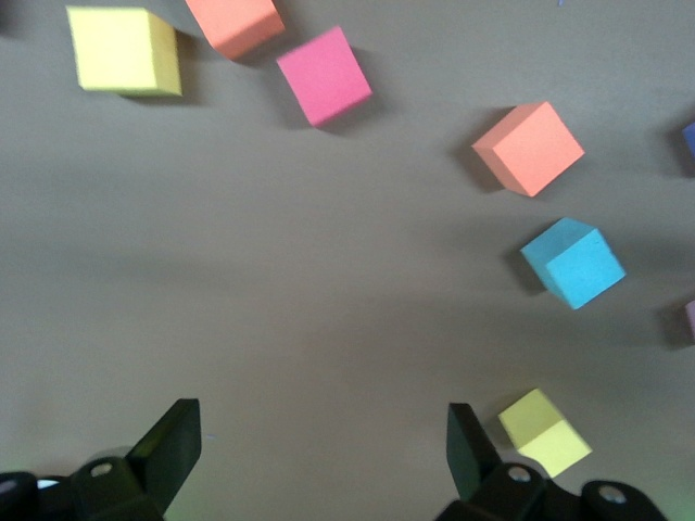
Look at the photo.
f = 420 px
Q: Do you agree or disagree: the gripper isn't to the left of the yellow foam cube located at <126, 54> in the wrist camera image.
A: Agree.
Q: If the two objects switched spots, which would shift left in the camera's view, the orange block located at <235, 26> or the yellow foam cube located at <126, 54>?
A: The orange block.
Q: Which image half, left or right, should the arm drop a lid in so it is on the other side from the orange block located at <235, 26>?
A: Right.
